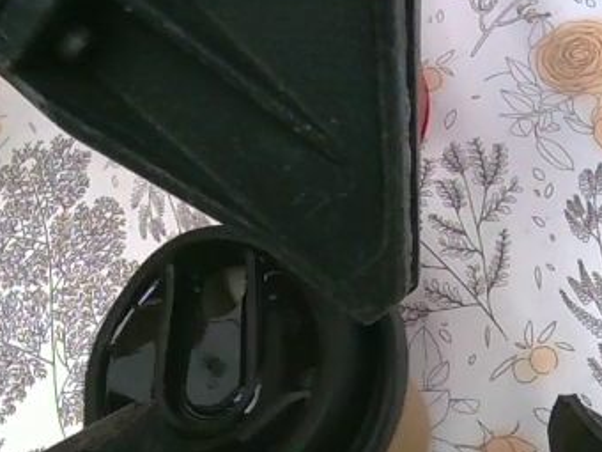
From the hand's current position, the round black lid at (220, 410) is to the left.
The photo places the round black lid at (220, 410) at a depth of 155 millimetres.
